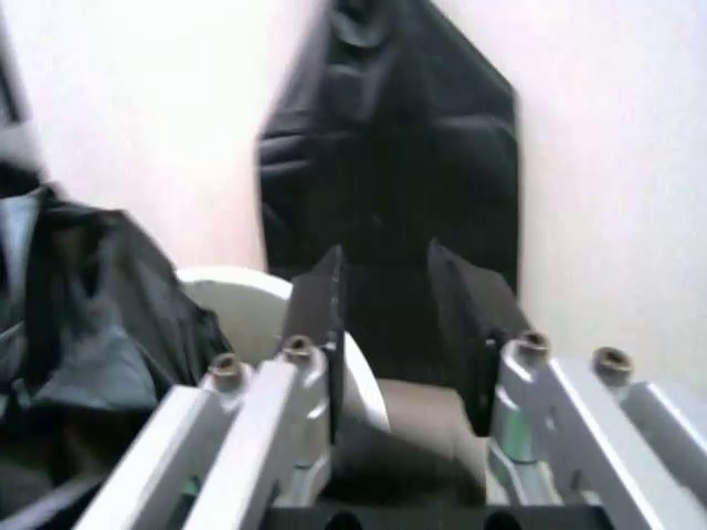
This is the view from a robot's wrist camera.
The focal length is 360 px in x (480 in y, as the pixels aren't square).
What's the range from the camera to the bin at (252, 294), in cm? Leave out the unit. 26.7
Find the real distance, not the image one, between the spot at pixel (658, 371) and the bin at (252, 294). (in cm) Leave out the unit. 40.7
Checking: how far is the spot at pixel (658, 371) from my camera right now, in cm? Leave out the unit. 36.4
